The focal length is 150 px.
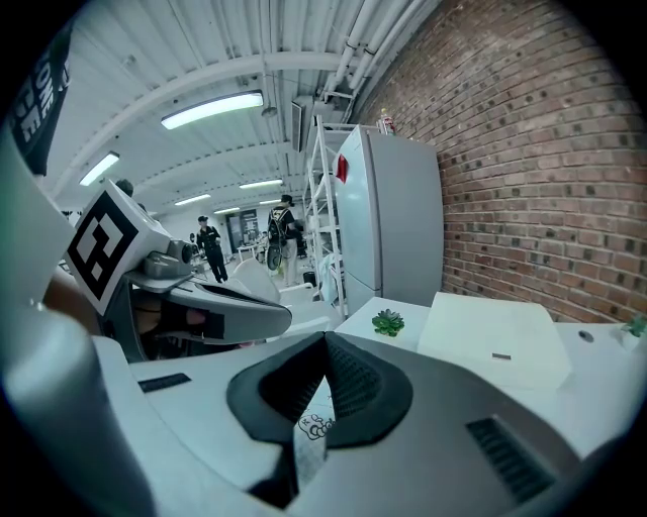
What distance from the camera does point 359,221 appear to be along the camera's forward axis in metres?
0.827

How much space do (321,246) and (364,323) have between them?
1.808 meters

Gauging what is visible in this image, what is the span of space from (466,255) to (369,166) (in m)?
0.787

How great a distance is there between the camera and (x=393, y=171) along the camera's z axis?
0.689m

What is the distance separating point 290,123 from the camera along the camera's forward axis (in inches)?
83.51

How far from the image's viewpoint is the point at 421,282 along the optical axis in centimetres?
85.0

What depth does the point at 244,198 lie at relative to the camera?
399.7 centimetres

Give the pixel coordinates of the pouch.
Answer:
(313,431)

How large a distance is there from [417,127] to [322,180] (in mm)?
881

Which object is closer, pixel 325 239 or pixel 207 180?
pixel 325 239

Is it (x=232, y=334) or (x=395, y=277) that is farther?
(x=395, y=277)

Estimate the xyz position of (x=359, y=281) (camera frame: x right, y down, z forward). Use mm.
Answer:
(213, 160, 950)

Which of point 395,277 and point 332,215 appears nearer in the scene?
point 395,277

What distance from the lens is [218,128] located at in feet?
5.875

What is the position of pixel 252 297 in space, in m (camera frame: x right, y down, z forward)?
(-0.075, 0.042, 0.144)

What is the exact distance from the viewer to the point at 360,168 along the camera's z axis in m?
0.689

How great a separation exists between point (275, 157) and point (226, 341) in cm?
409.6

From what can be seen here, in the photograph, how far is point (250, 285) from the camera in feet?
2.453
